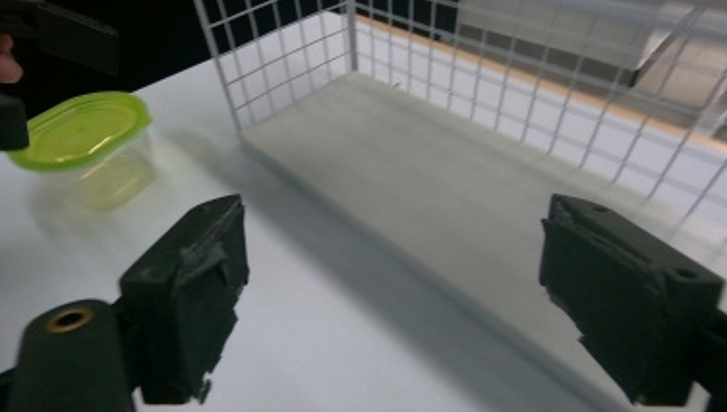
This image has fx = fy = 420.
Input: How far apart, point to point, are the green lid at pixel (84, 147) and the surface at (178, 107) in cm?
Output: 14.7 cm.
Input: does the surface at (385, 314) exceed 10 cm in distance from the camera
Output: Yes.
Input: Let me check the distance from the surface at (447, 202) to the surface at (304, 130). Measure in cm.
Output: 15.3 cm.
